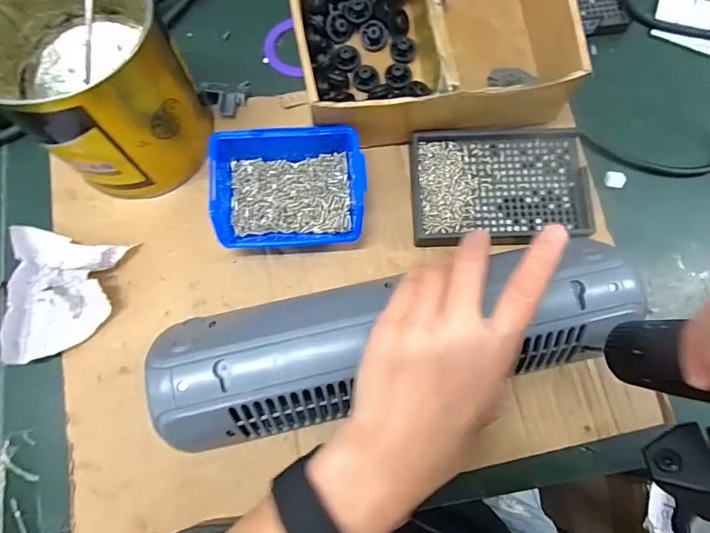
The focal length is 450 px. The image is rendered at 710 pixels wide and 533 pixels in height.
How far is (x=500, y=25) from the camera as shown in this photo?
39.6cm

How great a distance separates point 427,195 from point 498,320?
0.483 ft

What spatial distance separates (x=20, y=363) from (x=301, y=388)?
0.220 metres

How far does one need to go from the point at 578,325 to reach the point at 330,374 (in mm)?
154

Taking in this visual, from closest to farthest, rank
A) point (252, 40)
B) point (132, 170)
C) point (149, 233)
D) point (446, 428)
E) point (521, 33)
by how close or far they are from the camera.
point (446, 428) → point (132, 170) → point (149, 233) → point (521, 33) → point (252, 40)

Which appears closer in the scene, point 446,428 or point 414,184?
point 446,428

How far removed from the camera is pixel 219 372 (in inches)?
10.15

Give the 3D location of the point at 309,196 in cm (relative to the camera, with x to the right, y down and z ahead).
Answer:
(-3.6, -5.5, 35.3)

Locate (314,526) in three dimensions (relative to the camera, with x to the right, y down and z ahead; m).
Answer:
(-0.019, 0.122, 0.211)

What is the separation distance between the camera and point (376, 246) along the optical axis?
35.9 centimetres

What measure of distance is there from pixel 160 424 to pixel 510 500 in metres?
0.382

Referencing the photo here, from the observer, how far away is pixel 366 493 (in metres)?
0.211

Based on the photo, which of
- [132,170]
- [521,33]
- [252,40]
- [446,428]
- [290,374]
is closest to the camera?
[446,428]

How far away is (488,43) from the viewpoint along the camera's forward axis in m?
0.390

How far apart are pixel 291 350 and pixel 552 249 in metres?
0.157

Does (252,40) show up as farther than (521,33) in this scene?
Yes

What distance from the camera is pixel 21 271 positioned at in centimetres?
33.4

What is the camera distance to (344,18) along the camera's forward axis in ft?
1.271

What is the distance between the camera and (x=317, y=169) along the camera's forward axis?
0.361 meters

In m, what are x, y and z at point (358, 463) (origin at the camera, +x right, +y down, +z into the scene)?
(0.002, 0.095, 0.215)

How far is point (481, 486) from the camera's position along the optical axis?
320 mm

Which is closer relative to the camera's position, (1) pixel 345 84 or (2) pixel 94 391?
(2) pixel 94 391

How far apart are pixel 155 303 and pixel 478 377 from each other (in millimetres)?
248
